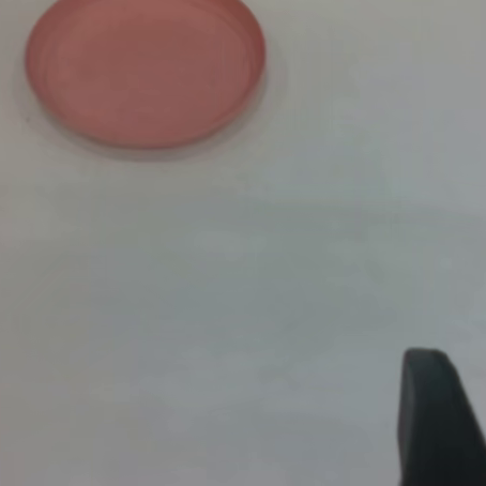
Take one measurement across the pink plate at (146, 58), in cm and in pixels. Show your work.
Physical span ~ 20.4 cm
Edge pixels: (25, 61), (264, 61)
Apparent span = 264 - 25 = 239 px
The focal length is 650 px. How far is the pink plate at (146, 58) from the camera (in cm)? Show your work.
Distance from the camera = focal length * physical span / apparent span = 650 * 20.4 / 239 = 55.5 cm
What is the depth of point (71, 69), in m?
0.57
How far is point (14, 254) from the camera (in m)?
0.48
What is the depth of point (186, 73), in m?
0.57
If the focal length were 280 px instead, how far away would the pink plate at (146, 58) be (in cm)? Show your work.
Distance from the camera = focal length * physical span / apparent span = 280 * 20.4 / 239 = 23.9 cm
